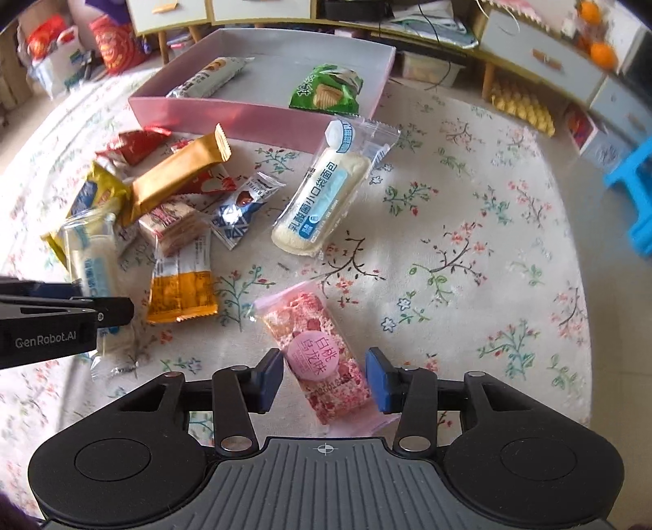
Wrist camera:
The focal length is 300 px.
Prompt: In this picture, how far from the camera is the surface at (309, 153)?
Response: 25.2 centimeters

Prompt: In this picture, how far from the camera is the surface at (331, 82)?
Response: 21.8 centimeters

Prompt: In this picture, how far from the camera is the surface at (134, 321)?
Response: 18.1 centimeters

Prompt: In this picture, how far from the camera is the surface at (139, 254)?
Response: 20.2 centimeters

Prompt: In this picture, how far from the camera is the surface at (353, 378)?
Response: 13.7 centimeters

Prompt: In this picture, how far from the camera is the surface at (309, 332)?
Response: 15.8 centimeters

